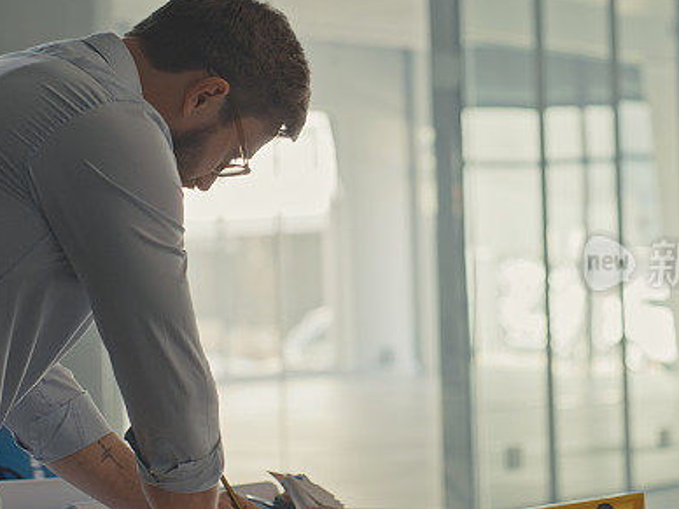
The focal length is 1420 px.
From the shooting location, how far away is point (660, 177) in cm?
659

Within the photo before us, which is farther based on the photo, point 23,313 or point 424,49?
point 424,49

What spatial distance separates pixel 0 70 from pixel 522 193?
5197 millimetres

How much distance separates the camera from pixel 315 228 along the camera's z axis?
798 centimetres

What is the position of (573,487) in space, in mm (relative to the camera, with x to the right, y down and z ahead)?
(1077, 1074, 6593)

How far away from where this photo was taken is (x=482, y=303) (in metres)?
6.55

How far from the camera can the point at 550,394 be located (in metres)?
6.51

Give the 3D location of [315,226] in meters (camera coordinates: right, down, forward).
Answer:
(-0.13, -0.16, 7.99)

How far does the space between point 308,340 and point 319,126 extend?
48.2 inches

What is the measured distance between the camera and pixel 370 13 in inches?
311

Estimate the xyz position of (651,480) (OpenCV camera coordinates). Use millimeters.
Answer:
(1435, 1039, 6591)

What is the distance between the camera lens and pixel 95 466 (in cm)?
187

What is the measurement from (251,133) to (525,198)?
500 cm

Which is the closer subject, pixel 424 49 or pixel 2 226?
pixel 2 226

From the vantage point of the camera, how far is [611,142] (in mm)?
6586

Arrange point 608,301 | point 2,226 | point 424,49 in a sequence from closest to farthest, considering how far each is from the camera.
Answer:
point 2,226 → point 608,301 → point 424,49

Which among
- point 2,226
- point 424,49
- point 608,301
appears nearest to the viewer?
point 2,226

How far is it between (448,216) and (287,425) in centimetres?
192

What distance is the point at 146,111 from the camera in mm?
1453

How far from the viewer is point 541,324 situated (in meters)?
6.46

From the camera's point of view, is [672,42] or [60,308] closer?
[60,308]

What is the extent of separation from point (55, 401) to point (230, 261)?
5.95 meters

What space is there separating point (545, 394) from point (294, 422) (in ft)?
6.39
